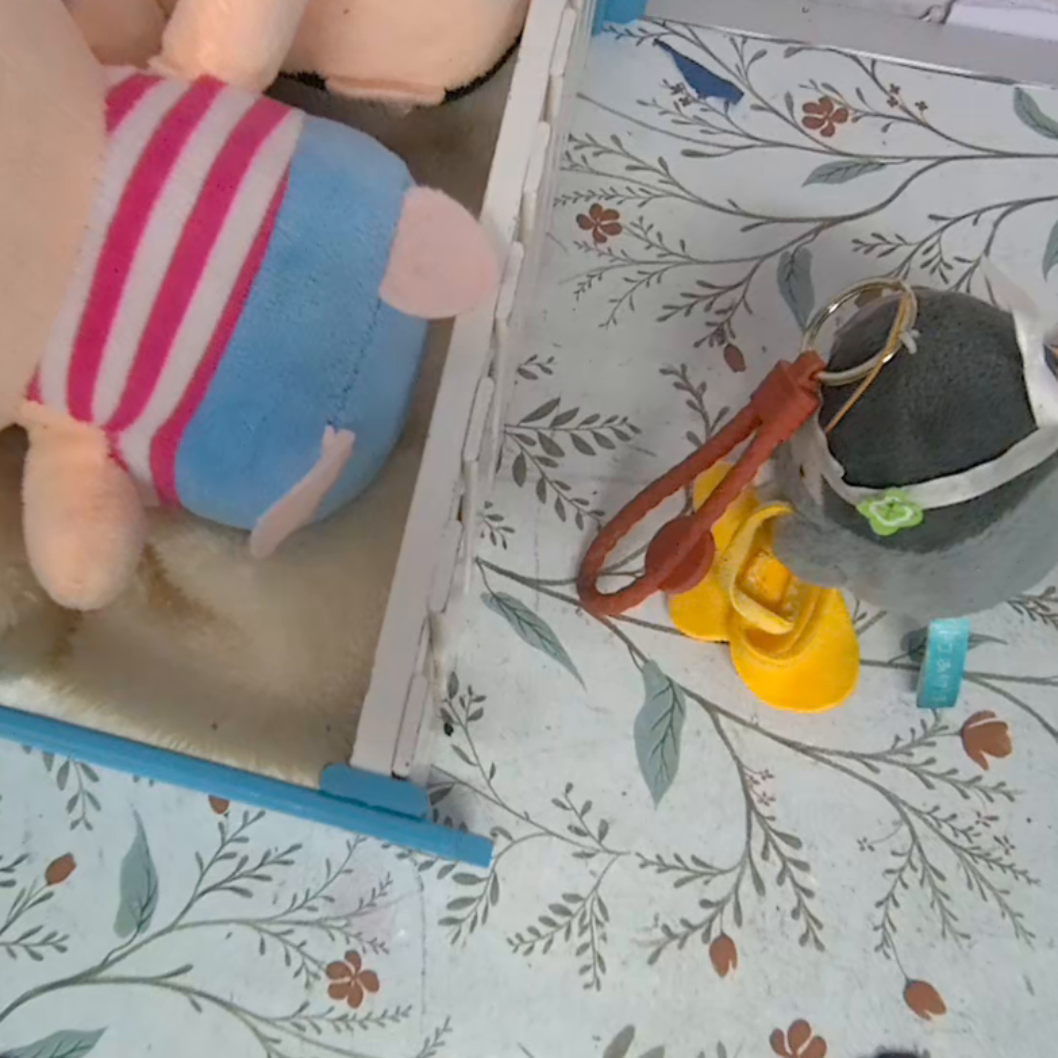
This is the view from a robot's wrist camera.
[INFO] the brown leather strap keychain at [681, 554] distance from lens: 25.4 cm
